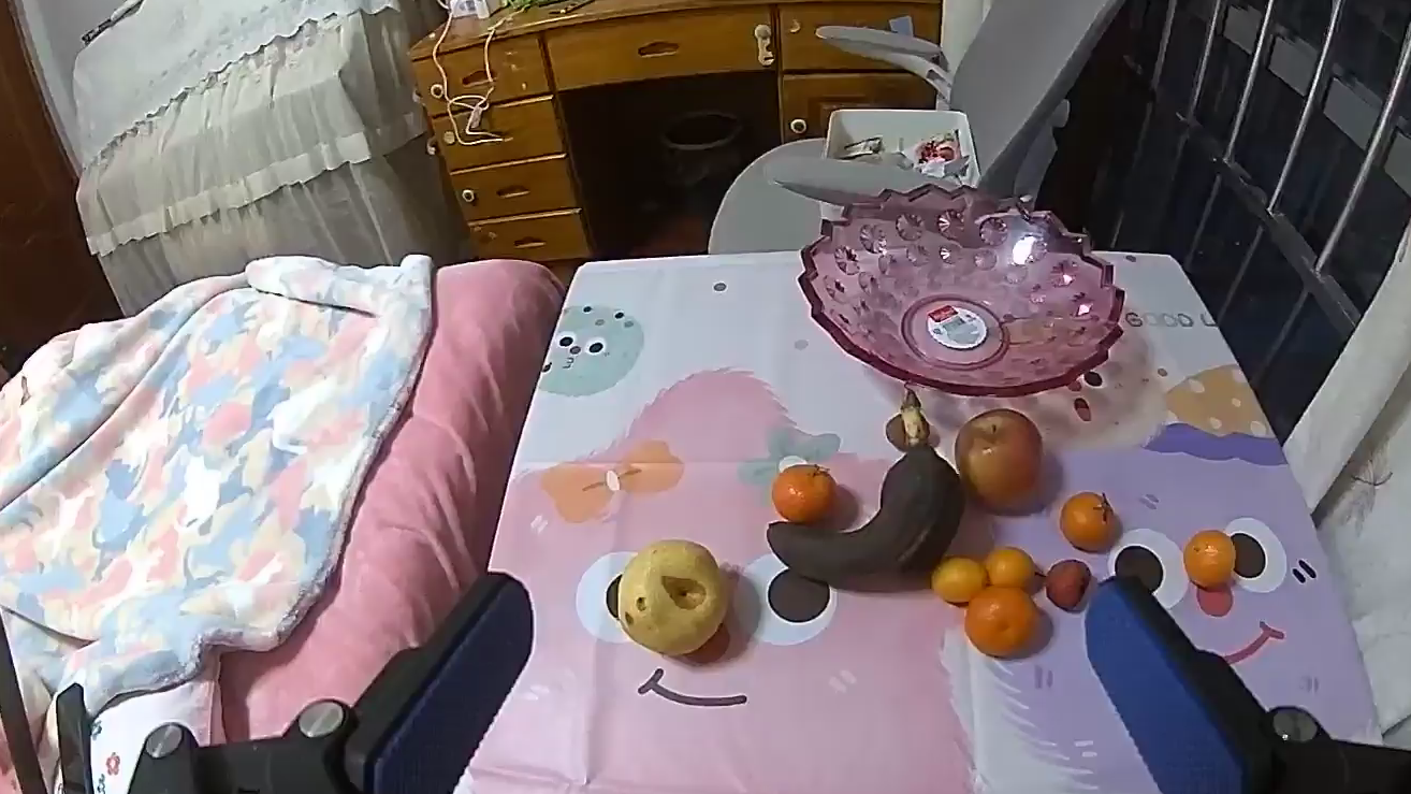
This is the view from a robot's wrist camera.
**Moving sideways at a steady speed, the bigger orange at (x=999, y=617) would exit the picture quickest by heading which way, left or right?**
right

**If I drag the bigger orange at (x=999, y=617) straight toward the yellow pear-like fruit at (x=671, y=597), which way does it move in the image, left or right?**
left

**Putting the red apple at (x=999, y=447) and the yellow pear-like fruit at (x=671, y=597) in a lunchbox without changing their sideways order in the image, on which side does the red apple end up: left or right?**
right

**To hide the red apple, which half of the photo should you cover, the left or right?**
right

